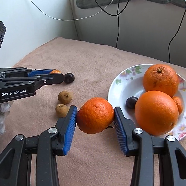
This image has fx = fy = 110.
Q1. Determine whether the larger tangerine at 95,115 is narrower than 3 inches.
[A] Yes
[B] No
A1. A

